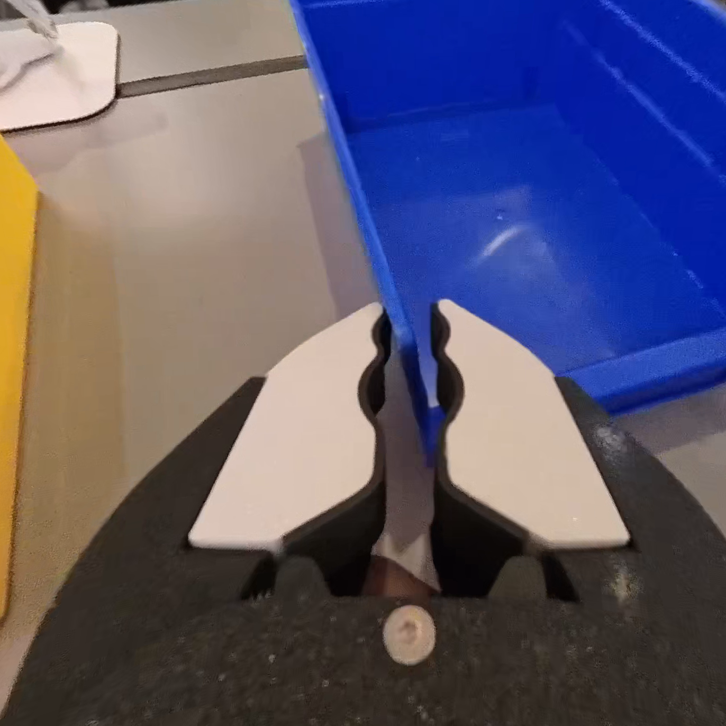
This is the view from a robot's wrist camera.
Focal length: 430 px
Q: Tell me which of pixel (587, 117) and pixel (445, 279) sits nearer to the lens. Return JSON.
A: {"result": "pixel (445, 279)"}
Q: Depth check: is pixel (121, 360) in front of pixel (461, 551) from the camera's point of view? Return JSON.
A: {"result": false}
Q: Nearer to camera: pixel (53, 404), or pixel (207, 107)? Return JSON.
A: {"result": "pixel (53, 404)"}
